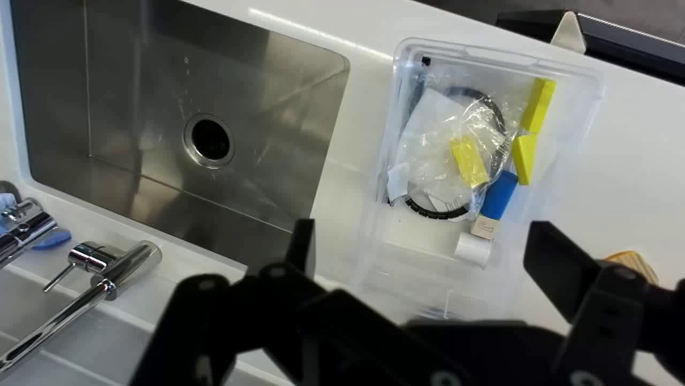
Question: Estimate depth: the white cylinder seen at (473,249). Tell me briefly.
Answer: I'd estimate 53.6 centimeters.

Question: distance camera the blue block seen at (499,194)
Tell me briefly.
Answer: Around 50.8 centimeters.

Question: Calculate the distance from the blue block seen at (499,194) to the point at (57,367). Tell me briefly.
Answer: 70.3 centimeters or so.

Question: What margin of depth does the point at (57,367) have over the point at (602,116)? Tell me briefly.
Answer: The gap is 13.7 centimeters.

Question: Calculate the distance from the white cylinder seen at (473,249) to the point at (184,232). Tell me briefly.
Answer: approx 56.2 centimeters

